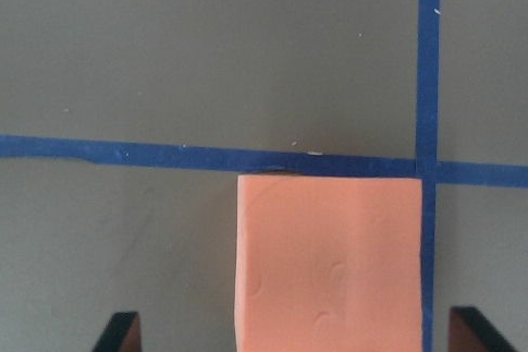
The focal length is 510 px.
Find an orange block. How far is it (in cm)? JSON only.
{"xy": [328, 292], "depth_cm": 16.0}
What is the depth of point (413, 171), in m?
0.221
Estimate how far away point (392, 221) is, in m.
0.162
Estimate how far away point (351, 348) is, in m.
0.159
